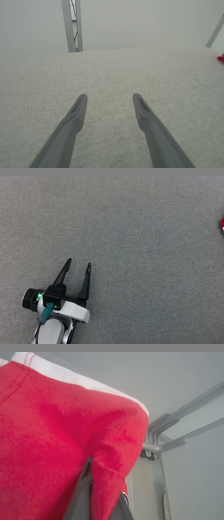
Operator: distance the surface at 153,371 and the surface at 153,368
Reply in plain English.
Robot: I get 14 millimeters.
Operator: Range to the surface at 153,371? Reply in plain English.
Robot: 506 millimeters, roughly.
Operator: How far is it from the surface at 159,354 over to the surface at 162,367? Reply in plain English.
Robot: ~52 millimeters
